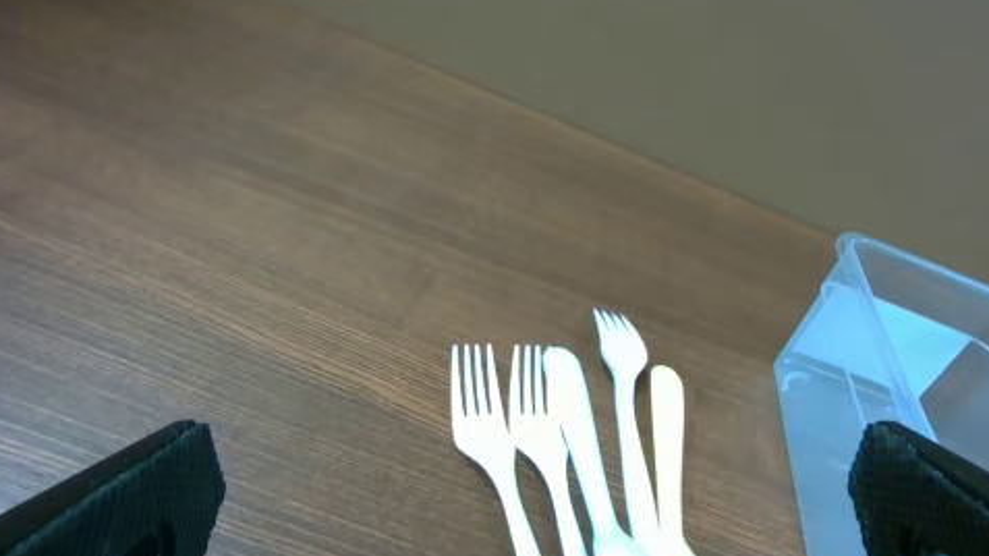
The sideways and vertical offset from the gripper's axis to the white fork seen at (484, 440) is 26 mm left and 153 mm down.
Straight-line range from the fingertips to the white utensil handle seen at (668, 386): 289 mm.
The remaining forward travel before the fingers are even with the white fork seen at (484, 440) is 157 mm.
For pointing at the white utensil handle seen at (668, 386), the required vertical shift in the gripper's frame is down.
